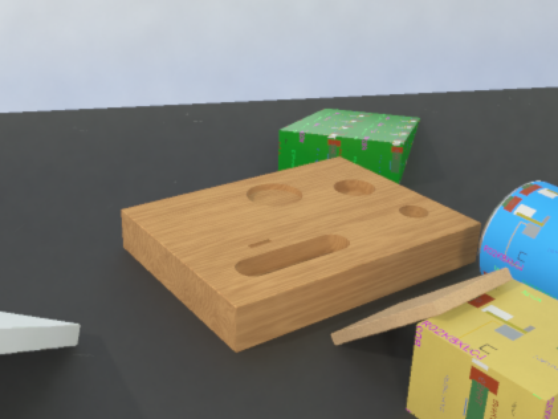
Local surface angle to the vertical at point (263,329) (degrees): 0 degrees
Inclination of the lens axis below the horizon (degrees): 25 degrees
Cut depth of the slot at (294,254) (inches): 0.6 in
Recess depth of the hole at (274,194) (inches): 0.2 in
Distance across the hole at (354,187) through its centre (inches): 1.2 in
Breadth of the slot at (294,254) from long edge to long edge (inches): 0.9 in
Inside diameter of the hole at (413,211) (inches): 0.8 in
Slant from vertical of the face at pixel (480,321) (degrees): 90 degrees
